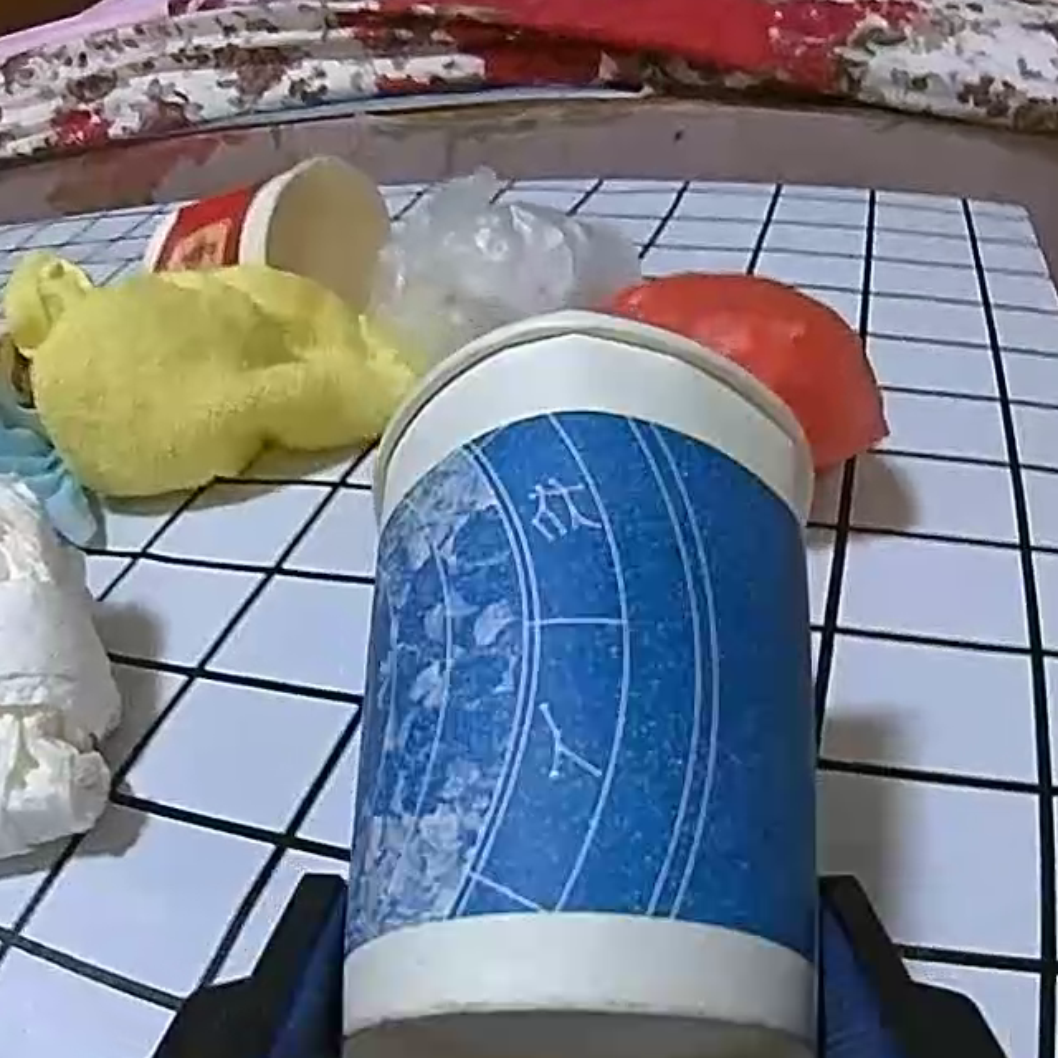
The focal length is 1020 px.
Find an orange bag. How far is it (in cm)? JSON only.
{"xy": [777, 333], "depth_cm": 20.7}
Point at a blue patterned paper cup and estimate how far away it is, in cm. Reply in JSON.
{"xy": [584, 840], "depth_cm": 9.2}
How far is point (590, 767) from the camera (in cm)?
9.6
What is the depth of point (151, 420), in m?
0.26
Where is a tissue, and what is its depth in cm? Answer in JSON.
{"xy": [15, 774], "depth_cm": 17.6}
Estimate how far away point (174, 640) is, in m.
0.23
